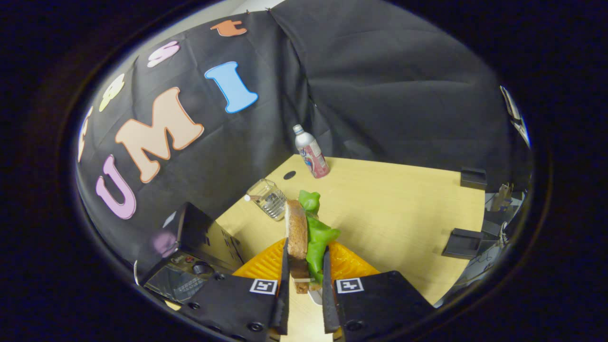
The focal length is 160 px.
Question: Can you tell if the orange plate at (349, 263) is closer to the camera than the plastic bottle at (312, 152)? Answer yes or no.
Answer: yes

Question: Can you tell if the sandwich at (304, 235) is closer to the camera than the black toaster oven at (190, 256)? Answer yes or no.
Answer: yes

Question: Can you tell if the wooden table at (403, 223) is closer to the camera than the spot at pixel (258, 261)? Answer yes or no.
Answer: no

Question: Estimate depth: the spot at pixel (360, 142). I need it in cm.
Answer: 88.6

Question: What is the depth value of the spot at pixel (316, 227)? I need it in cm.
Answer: 12.2

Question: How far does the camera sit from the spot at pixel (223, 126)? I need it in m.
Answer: 0.571

